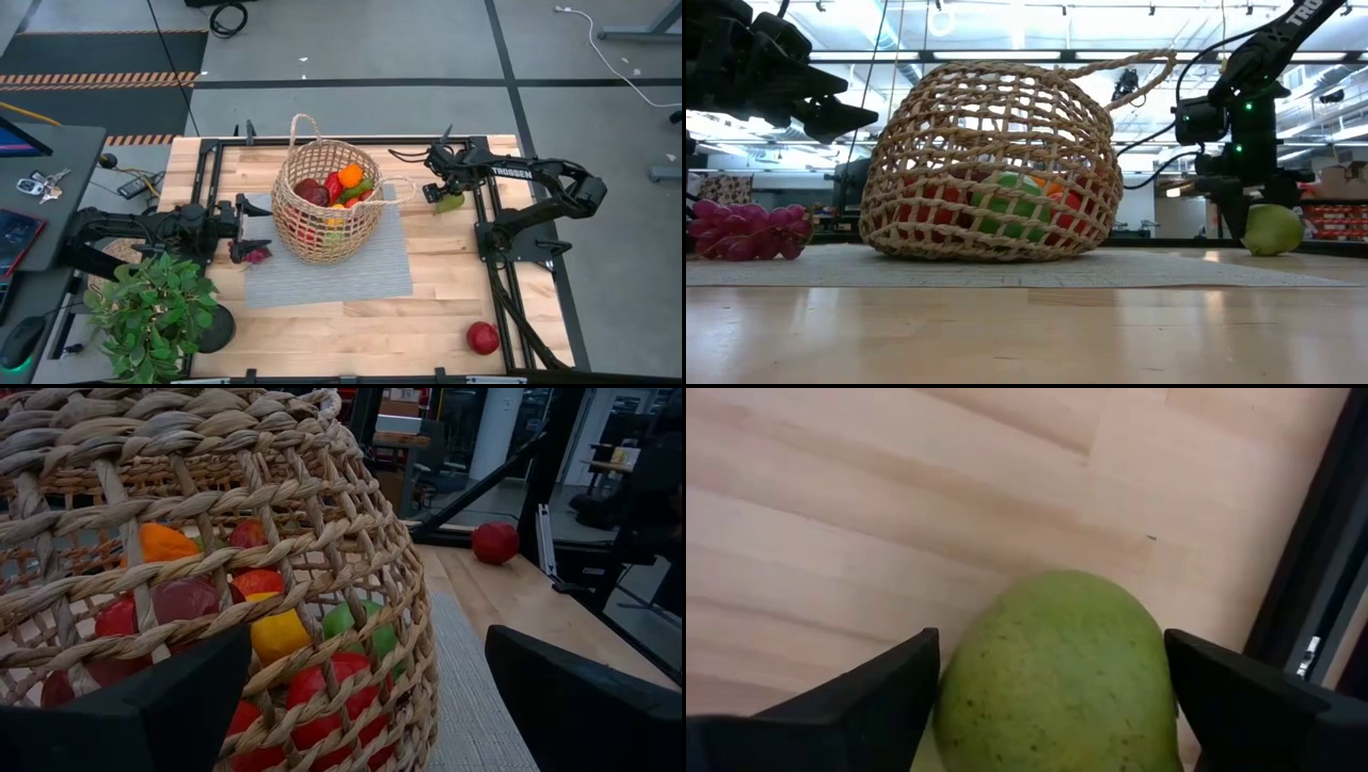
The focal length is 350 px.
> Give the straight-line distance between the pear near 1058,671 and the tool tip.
32 millimeters
